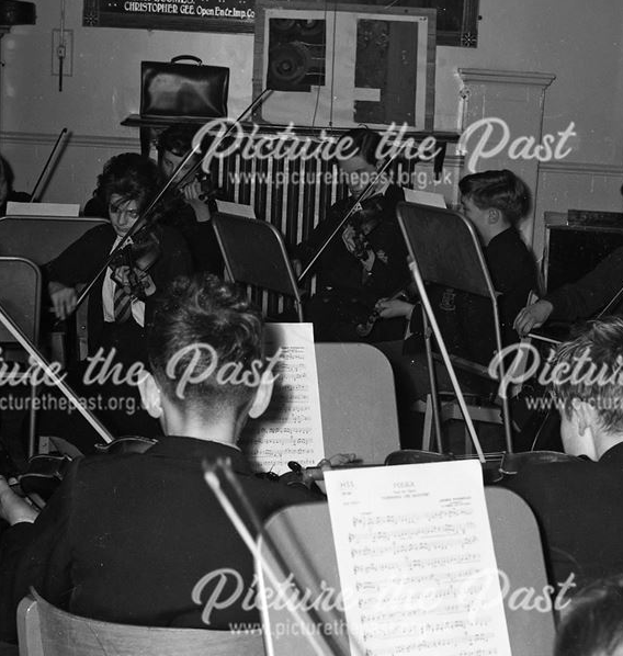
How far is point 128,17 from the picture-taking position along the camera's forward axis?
20.0 feet

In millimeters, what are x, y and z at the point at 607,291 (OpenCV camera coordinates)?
(886, -111, 3784)

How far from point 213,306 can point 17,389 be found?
2698 millimetres

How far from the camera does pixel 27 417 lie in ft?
12.3

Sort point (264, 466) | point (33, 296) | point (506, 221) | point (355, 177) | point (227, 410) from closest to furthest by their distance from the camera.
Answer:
point (227, 410) → point (264, 466) → point (33, 296) → point (506, 221) → point (355, 177)

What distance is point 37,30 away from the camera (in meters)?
6.12

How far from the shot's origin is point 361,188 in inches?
199

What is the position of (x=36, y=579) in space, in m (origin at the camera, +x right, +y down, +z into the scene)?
(-0.35, 0.32, 1.65)

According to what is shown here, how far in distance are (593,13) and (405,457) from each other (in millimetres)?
4524

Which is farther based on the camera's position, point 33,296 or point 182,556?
point 33,296

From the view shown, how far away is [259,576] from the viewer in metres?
1.35

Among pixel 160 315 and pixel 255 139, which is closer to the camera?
pixel 160 315

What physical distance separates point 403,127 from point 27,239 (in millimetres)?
2406

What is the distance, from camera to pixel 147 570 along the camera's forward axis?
1.60m

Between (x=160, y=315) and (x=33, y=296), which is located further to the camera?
(x=33, y=296)

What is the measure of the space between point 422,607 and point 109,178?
2675 mm

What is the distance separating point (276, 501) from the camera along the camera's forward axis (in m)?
1.66

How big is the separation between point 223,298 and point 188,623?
540 mm

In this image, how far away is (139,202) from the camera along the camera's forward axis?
12.7 feet

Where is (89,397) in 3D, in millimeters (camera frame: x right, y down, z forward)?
(-601, 190, 3494)

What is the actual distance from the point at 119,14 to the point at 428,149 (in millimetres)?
1578

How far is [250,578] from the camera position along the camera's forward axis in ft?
5.32

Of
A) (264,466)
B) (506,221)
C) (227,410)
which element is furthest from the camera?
(506,221)
